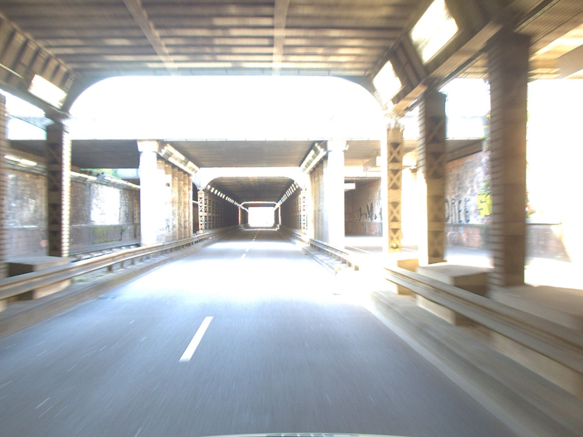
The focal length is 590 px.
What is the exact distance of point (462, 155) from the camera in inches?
1131

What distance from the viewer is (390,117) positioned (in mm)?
13688

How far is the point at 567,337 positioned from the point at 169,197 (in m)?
24.7

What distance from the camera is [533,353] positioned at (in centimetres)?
562

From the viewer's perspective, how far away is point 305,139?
2398 centimetres

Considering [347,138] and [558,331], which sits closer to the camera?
[558,331]

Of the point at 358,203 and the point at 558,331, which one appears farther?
the point at 358,203

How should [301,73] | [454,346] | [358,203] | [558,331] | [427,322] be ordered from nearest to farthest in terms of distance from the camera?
[558,331], [454,346], [427,322], [301,73], [358,203]

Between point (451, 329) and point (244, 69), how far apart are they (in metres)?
7.69

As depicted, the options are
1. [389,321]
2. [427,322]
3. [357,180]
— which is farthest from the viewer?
[357,180]

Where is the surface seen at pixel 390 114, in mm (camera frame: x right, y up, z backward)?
(2266, 2275, -13527)

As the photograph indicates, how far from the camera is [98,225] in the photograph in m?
38.0

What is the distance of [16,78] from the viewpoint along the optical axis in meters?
10.7

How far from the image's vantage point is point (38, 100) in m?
11.9

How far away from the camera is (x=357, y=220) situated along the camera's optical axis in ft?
191

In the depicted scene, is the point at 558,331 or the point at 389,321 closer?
the point at 558,331

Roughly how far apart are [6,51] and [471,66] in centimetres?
768

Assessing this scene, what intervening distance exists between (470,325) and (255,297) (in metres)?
5.56

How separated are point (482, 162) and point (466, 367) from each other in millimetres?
19960

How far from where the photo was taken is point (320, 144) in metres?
25.0

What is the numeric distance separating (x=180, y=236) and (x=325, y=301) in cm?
2108

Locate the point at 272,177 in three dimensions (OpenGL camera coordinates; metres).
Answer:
(-1.47, 2.99, -44.89)

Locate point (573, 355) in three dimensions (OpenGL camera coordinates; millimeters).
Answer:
(2272, -1057, -4786)
